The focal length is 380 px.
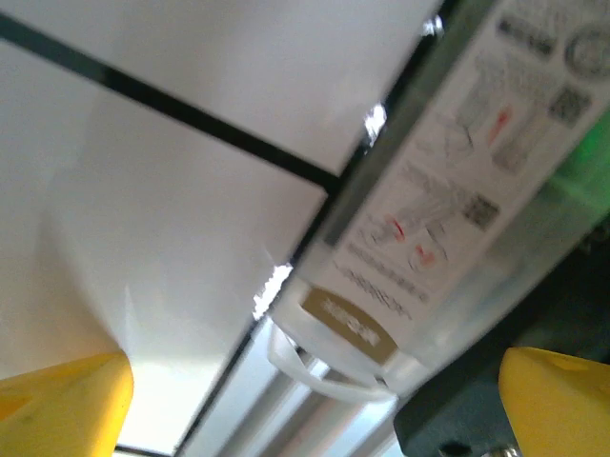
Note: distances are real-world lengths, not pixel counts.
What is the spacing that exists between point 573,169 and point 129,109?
0.08 metres

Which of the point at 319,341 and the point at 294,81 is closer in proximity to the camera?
the point at 294,81

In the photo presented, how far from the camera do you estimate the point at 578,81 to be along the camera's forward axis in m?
0.06

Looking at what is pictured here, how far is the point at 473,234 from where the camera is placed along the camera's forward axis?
0.07 m

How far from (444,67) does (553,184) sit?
0.097ft

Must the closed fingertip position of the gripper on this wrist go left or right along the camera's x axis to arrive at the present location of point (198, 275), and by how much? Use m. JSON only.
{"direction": "left", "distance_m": 0.025}

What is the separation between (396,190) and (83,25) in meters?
0.06

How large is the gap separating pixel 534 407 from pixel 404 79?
73 mm

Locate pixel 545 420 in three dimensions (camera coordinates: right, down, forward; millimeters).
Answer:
(49, 38, 76)

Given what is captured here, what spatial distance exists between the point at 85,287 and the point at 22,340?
23 millimetres

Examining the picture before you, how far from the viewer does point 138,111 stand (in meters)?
0.06

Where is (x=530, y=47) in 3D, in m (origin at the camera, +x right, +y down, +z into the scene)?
(0.037, -0.031, 0.062)

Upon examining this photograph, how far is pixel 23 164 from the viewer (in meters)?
0.07

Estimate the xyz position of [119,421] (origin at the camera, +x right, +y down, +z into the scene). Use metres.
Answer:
(-0.044, 0.045, 0.090)

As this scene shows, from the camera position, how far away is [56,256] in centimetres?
7.5

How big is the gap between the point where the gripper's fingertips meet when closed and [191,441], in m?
0.05

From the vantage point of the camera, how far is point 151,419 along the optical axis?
0.10m

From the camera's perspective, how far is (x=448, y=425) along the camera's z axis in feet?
0.34

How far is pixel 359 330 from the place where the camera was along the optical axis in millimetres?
86

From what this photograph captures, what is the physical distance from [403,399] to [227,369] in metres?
0.05

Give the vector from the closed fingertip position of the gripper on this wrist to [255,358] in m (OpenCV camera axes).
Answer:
(-0.014, -0.003, 0.001)

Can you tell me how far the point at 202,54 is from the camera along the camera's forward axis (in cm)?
6.0

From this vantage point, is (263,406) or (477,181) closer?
(477,181)

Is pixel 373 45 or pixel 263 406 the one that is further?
pixel 263 406

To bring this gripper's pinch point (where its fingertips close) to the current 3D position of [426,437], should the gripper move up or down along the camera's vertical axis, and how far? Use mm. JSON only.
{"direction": "down", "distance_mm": 24}
